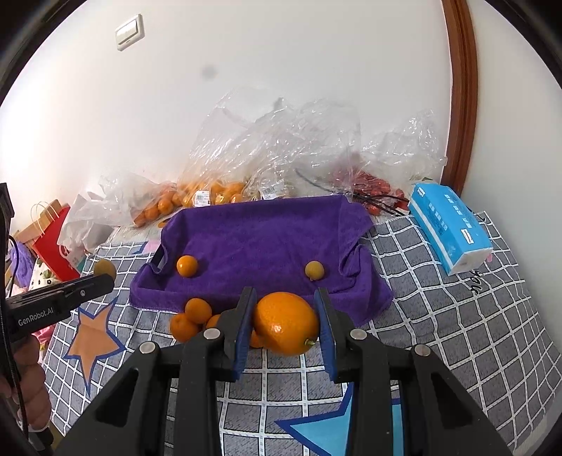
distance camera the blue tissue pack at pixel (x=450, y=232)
23.8cm
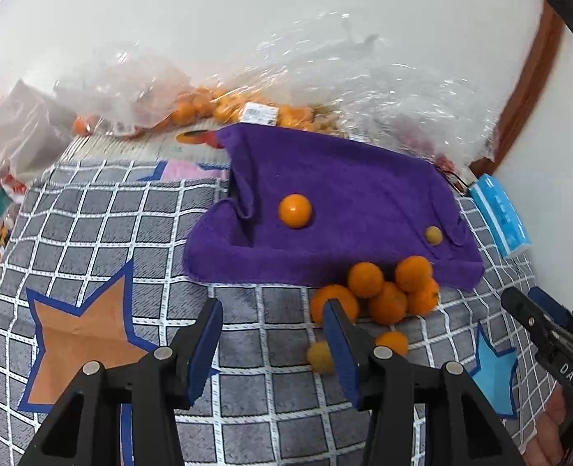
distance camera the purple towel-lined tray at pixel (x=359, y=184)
34.0cm
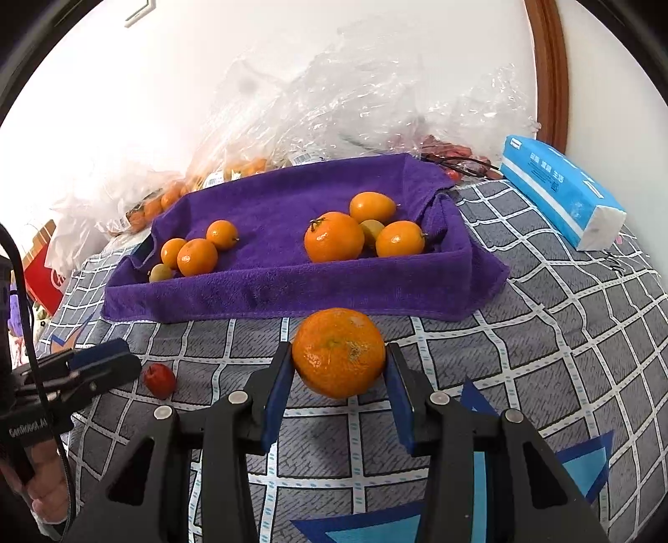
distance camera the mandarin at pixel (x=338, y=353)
10.0cm
